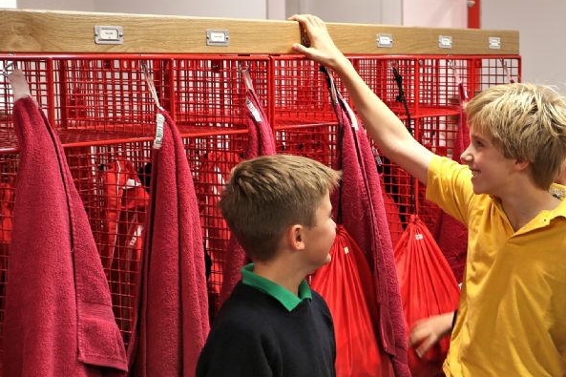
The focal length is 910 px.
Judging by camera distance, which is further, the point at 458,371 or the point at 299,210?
the point at 458,371

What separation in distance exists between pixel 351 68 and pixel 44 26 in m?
0.85

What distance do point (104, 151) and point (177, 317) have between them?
603 millimetres

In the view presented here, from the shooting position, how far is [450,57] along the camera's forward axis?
116 inches

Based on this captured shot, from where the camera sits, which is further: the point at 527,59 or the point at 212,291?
the point at 527,59

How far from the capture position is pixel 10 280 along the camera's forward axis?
5.68ft

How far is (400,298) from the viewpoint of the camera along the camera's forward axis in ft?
7.79

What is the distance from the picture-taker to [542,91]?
6.96ft

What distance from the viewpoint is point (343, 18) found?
539 cm

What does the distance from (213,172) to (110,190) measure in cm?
26

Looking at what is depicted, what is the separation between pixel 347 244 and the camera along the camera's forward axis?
232 cm

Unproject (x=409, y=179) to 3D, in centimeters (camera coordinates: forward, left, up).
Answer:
(287, -40, 3)

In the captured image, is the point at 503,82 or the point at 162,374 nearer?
the point at 162,374

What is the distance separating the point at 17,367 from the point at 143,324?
0.95 feet

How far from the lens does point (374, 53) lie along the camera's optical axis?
8.63 ft

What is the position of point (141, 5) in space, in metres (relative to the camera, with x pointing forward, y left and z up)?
(5.43, 0.84, 1.08)

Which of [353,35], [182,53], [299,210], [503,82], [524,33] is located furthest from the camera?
[524,33]

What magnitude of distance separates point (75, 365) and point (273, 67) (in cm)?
91

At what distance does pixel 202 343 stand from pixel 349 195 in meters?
0.62

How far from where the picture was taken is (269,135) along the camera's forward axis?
2.17 m

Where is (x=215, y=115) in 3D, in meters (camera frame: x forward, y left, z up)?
(2.35, 0.17, 0.19)

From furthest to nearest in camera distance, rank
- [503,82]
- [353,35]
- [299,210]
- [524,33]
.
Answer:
1. [524,33]
2. [503,82]
3. [353,35]
4. [299,210]

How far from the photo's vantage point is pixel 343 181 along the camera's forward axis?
7.69 ft
